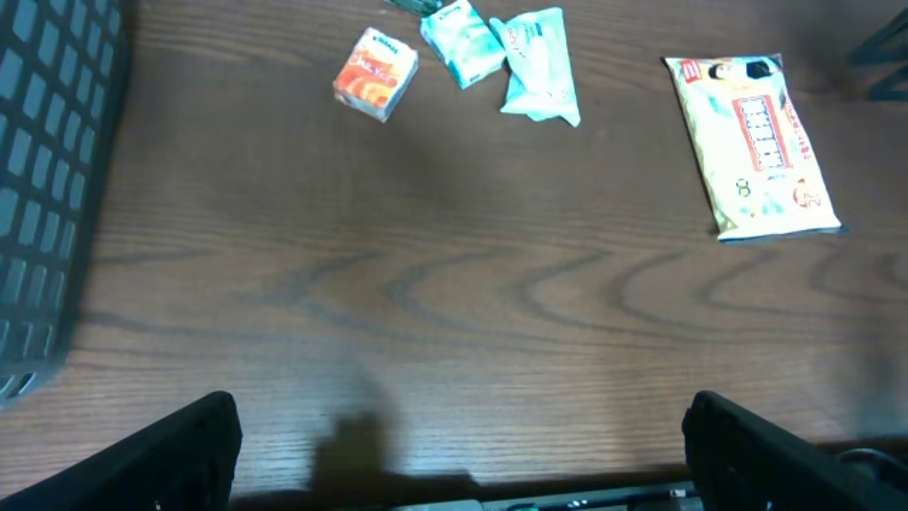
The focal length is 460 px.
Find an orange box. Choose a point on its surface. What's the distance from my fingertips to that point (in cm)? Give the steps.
Where the fingertips would meet: at (451, 420), depth ≈ 9.5 cm
Orange box: at (383, 63), depth ≈ 42.1 cm
Ahead = object depth - fingertip depth = 42.1 - 9.5 = 32.6 cm
Right of the fingertips ≈ -6.6 cm
Down from the fingertips ≈ -21.1 cm
Total distance = √(ahead² + right² + down²) = √(32.6² + (-6.6)² + (-21.1)²) = 39.4 cm
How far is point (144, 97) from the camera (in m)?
0.402
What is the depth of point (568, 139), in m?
0.470
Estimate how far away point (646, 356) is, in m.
0.437
